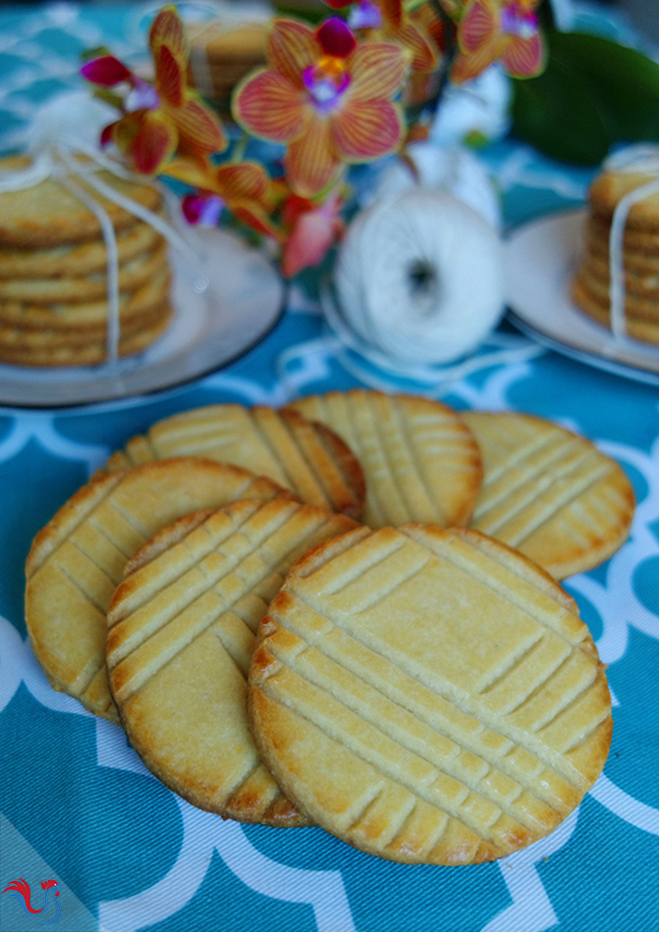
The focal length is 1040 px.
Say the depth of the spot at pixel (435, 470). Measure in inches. 12.9 inches
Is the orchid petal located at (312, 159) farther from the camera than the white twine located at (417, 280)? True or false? False
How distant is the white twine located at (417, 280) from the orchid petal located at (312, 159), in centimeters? 7.2 centimeters
